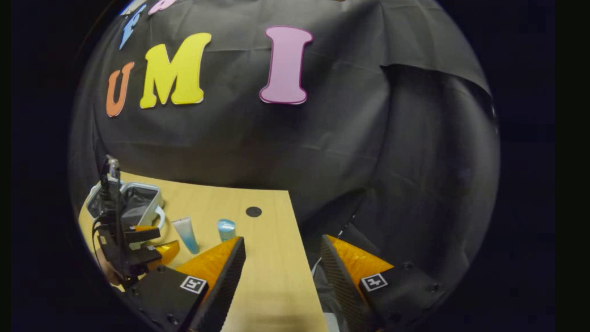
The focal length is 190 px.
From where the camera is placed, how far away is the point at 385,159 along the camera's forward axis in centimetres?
77.4

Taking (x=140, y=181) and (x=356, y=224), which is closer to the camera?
(x=140, y=181)

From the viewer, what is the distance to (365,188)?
0.894m

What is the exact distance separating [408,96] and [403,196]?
0.470 metres

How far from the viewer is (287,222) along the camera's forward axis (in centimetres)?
62.9

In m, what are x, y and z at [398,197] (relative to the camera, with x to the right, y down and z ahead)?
(0.448, 0.148, 0.706)

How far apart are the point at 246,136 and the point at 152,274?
2.217ft

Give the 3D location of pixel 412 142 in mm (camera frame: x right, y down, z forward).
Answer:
(473, -110, 639)

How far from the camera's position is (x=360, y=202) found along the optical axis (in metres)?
0.933

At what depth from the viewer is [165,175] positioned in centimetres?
69.9

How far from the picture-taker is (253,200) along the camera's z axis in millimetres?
724

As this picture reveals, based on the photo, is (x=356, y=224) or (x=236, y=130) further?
(x=356, y=224)

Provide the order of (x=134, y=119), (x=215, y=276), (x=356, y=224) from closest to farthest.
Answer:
(x=215, y=276), (x=134, y=119), (x=356, y=224)

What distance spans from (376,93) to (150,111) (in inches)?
38.26

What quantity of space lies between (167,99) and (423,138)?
1017 mm

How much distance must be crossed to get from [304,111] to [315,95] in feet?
0.275

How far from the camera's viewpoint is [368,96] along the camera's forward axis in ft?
2.344

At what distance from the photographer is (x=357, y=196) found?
0.921 meters

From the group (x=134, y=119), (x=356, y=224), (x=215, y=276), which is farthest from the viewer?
(x=356, y=224)

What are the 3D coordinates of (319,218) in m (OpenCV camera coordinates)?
(0.133, 0.312, 0.943)

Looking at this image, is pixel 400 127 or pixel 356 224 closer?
pixel 400 127

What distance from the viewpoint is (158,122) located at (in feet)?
1.971

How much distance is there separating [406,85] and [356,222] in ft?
2.620
